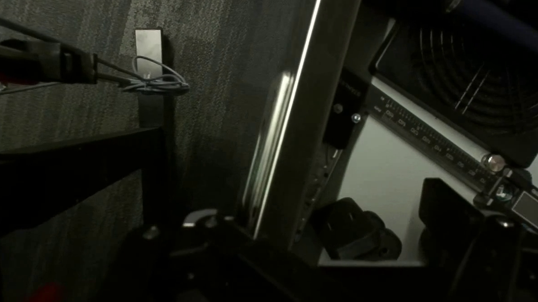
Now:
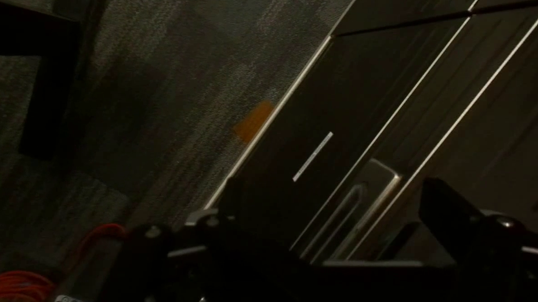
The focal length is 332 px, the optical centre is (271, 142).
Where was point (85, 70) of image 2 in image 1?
[174, 162]
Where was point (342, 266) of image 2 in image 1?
on the gripper
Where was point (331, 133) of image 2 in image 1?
hidden
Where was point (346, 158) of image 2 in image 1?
hidden
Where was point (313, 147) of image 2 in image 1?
hidden
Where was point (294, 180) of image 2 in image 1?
hidden
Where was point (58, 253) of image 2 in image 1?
out of view
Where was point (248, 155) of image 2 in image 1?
hidden
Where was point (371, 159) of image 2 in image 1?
hidden
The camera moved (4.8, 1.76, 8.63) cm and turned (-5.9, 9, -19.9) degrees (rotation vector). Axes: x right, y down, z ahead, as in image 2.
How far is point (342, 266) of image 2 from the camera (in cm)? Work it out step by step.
Same point in image 1: it moves with the camera, so can't triangulate
Depth ~ 9.6 cm
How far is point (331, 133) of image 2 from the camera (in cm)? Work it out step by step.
Same point in image 1: hidden, so can't triangulate
Depth ~ 48.0 cm
